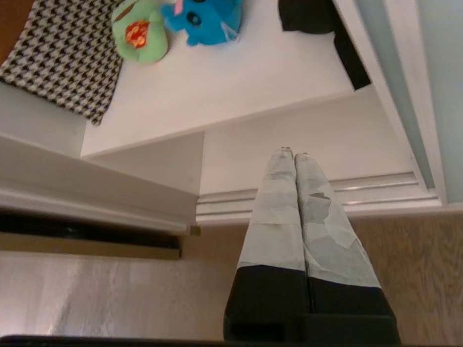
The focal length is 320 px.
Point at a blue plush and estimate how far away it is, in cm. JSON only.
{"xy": [209, 17], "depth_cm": 56.2}
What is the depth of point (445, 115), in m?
0.354
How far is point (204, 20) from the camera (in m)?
0.564
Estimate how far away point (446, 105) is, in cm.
33.3
